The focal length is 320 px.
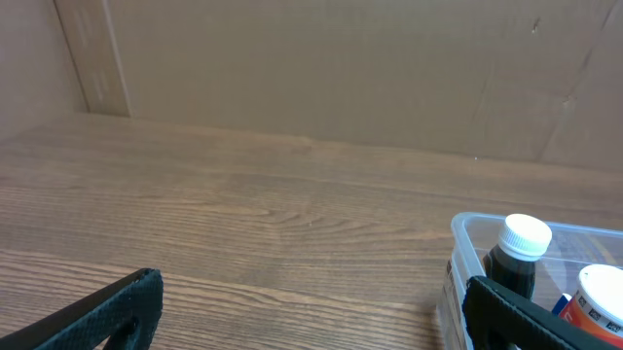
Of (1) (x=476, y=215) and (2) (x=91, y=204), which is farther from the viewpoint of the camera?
(2) (x=91, y=204)

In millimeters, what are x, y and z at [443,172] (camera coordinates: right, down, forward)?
(223, -5, 538)

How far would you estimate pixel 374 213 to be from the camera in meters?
0.42

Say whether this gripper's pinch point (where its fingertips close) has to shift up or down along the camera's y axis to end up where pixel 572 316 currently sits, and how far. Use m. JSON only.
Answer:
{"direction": "down", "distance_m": 0.036}

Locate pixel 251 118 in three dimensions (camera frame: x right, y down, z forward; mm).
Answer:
(-120, -113, 622)

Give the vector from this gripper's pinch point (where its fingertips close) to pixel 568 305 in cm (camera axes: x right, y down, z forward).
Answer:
(13.1, 3.3, 6.4)

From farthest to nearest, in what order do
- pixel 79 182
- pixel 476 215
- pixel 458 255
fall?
pixel 79 182 > pixel 476 215 > pixel 458 255

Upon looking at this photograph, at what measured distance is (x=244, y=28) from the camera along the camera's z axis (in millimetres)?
541

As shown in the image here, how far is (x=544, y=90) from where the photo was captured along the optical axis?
0.54 m

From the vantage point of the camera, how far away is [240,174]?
0.48m

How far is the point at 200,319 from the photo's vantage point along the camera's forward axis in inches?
10.54

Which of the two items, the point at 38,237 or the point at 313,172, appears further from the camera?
the point at 313,172

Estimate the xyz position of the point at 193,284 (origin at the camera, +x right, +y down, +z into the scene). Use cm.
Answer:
(-11.4, 10.4, 29.9)

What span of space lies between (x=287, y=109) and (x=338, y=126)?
103 mm

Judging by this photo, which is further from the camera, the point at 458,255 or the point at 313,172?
the point at 313,172

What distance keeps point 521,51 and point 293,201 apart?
0.45 meters

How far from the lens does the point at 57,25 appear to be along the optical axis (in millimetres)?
581

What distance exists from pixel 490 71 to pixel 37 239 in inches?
26.50

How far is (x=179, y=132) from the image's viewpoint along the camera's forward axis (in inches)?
23.86

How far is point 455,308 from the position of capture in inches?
9.28

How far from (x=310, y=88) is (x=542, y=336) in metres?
0.55

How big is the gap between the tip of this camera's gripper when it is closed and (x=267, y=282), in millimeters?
229

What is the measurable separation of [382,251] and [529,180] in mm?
350

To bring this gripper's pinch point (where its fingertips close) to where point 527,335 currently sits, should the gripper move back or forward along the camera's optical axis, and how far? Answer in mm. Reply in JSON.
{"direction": "back", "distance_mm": 26}

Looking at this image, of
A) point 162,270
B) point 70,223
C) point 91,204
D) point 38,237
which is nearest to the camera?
point 162,270

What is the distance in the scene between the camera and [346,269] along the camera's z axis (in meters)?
0.33

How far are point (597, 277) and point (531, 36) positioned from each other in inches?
19.39
